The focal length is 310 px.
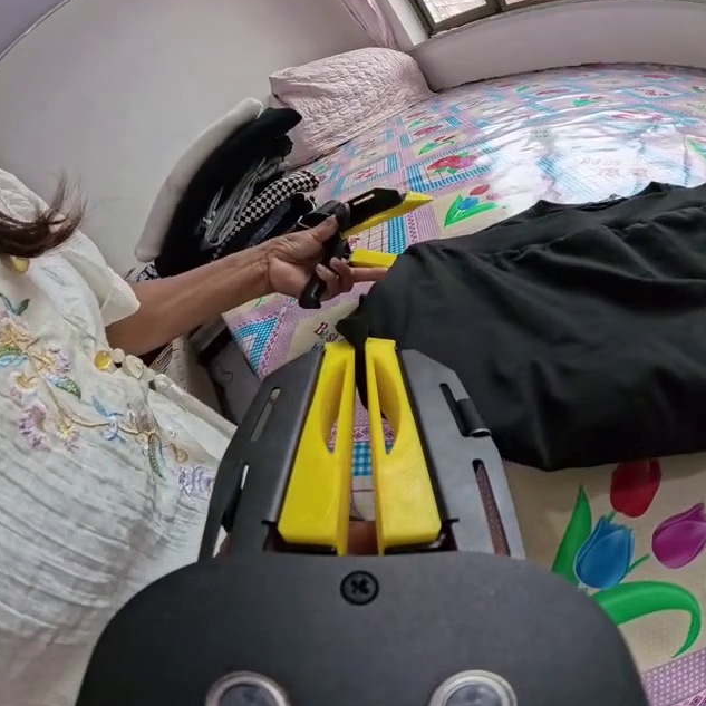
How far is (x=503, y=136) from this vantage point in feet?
2.220

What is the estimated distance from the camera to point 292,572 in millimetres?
47

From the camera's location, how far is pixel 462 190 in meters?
0.581

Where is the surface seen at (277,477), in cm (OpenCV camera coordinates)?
(-1.8, 3.0, 7.0)

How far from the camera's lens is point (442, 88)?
160.6 centimetres

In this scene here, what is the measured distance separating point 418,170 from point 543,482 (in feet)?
2.731

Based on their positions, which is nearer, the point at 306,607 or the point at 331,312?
the point at 306,607

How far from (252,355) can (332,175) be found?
949 millimetres

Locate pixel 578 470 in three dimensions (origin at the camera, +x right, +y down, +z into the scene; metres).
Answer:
(0.183, 0.096, 0.205)

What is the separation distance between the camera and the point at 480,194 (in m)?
0.534

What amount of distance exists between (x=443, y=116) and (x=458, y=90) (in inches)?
26.87

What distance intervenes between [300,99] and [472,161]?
4.628 ft

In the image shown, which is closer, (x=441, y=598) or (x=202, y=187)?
(x=441, y=598)

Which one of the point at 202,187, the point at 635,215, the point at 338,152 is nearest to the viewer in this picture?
the point at 635,215

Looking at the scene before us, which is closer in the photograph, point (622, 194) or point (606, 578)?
point (606, 578)

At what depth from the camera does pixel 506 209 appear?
1.517 ft

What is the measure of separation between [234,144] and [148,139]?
132.3cm

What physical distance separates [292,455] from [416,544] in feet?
0.119

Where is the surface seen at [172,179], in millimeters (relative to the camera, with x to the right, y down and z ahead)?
(-513, -485, 721)

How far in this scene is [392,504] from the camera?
0.211ft

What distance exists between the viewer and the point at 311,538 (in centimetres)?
5.9

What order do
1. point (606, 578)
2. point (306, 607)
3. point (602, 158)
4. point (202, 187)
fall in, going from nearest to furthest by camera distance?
1. point (306, 607)
2. point (606, 578)
3. point (602, 158)
4. point (202, 187)

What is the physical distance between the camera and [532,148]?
0.565 m
